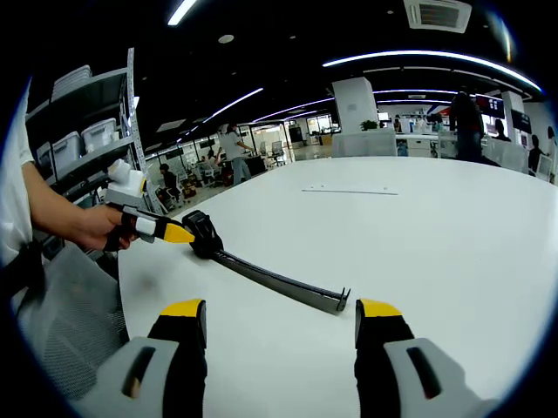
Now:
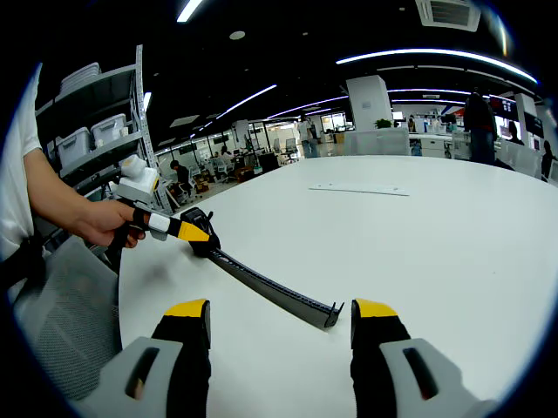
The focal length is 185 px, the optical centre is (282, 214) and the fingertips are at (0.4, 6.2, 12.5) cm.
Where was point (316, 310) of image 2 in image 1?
[326, 298]
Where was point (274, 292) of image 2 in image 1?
[283, 285]
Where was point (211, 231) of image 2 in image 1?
[214, 233]
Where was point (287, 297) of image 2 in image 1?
[297, 288]
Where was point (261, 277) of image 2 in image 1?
[269, 273]
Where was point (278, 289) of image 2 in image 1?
[287, 283]
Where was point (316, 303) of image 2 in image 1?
[325, 291]
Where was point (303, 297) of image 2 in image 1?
[313, 287]
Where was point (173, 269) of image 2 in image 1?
[176, 271]
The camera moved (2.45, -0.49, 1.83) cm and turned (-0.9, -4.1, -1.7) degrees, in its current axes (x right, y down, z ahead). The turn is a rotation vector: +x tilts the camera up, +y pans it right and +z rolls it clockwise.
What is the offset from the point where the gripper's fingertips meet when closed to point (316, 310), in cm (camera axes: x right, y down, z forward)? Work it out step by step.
Match in image 1: (326, 298)
Lens distortion: too large to triangulate
Depth by eye ≈ 16.1 cm
Right of the camera ≈ 3.3 cm
Down from the camera ≈ 9.3 cm
From the fingertips = (right, down, depth) - fingertips = (3.3, 9.3, 16.1) - (0.4, 6.2, 12.5) = (2.9, 3.1, 3.6) cm
Between the fingers? no
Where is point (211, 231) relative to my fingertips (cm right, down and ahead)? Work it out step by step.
Match in image 1: (214, 233)
Lens distortion: small
Corrected for the turn = (214, 233) rotated by (0.9, 4.1, 1.7) degrees = (228, 228)
Disparity in x = 228 - 211 = 17 px
Pixels from centre = 228 - 282 = -54 px
Depth = (focal length × move right - pixels from centre × move ahead) / disparity = (185 × 2.45 - (-54) × 1.83) / 17 = (453.25 - (-98.82)) / 17 = 552.07 / 17 = 32.5 cm
Right of the camera ≈ -13.2 cm
Down from the camera ≈ 3.0 cm
From the fingertips = (right, down, depth) - fingertips = (-13.2, 3.0, 32.5) - (0.4, 6.2, 12.5) = (-13.6, -3.2, 20.0) cm
Between the fingers? no
